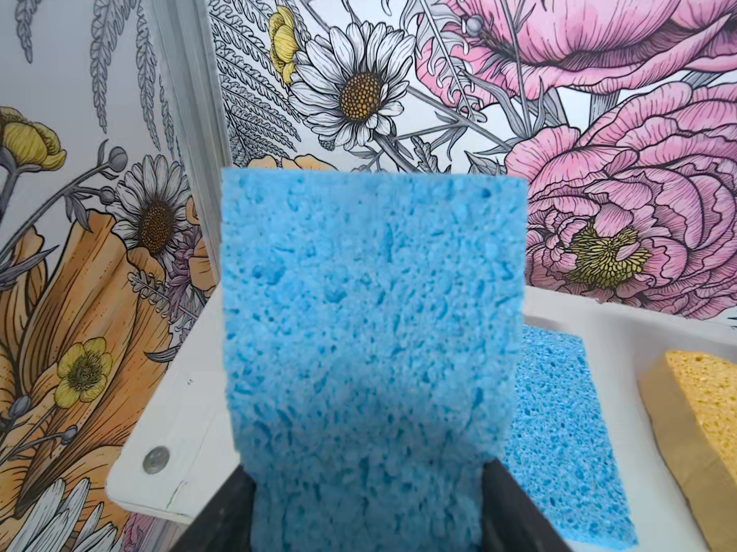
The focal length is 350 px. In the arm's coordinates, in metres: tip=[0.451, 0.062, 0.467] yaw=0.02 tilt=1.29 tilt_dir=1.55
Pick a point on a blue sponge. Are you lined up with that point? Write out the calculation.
Blue sponge: pixel (374, 267)
Where the gripper would land if lowered vertically: (367, 476)
Gap right in the image ≈ -0.004 m
Gap up in the image ≈ 0.018 m
Image right, in the arm's axes = (cos(yaw), sin(yaw)) = (cos(0.02), sin(0.02)) = (1.000, 0.020)
Image up, in the arm's axes = (-sin(yaw), cos(yaw)) = (-0.020, 1.000)
Move = gap right × image right + gap up × image up = -0.004 × (1.000, 0.020) + 0.018 × (-0.020, 1.000) = (-0.004, 0.018) m
Goal = tip + move = (0.451, 0.062) + (-0.004, 0.018) = (0.447, 0.080) m
Length of the move = √((-0.004)² + 0.018²) = 0.018 m
Lined up (within 0.02 m)? 0.018 < 0.02, so yes
